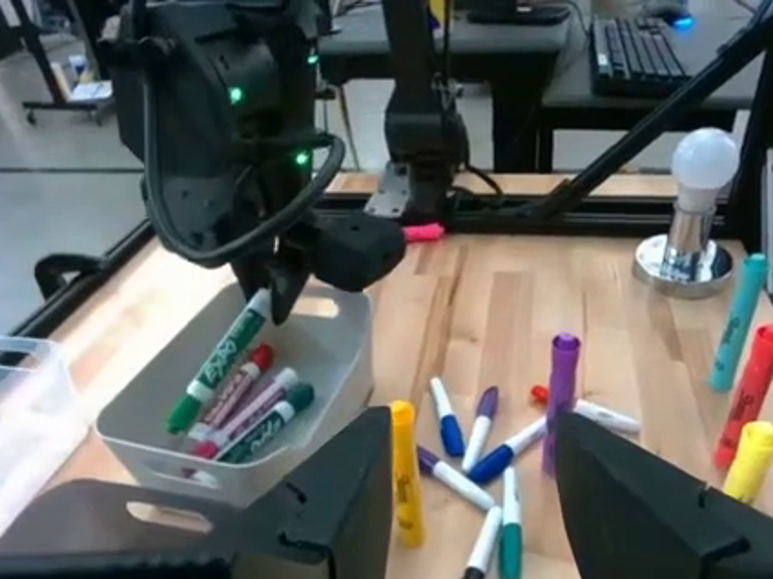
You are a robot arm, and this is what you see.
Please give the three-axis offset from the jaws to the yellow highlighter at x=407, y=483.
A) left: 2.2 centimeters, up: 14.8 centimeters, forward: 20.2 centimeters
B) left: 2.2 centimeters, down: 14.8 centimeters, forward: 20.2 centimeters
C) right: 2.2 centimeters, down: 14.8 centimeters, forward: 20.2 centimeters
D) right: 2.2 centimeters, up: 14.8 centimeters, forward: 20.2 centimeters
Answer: B)
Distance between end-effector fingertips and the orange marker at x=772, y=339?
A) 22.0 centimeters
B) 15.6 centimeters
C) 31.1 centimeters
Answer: C)
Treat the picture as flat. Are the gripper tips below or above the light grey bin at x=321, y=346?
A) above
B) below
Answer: B)
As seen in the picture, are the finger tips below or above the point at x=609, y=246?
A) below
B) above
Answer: A)
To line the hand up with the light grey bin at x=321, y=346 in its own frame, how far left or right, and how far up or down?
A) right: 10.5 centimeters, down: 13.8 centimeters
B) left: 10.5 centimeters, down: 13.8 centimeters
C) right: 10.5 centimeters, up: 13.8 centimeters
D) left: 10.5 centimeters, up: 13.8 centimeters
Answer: B)
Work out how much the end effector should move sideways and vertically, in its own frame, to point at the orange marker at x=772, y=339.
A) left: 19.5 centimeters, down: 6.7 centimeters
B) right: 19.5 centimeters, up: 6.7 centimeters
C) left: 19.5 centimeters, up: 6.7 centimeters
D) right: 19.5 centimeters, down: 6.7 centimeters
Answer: D)
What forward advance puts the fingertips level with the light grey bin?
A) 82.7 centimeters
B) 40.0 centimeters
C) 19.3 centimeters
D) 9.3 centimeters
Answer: B)
